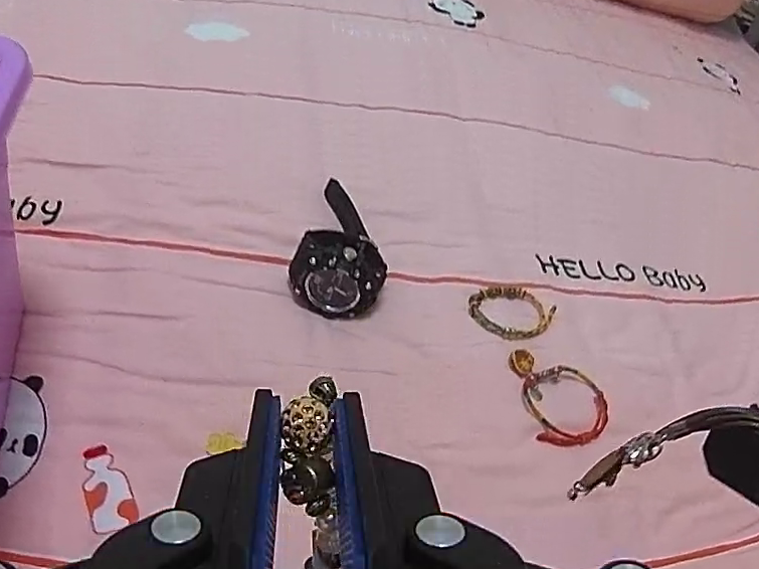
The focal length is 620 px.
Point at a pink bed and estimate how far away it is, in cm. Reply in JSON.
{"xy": [405, 108], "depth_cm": 65.5}
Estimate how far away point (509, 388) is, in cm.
40.5
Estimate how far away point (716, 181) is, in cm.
67.5
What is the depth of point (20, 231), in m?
0.44
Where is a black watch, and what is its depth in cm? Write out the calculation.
Pixel: (337, 277)
Opposite edges: (302, 236), (387, 276)
Span in pixels = sqrt((387 - 302)^2 + (276 - 236)^2) = 94 px
Physical span: about 6.6 cm
Distance = focal length * physical span / span in pixels = 620 * 6.6 / 94 = 43.5 cm
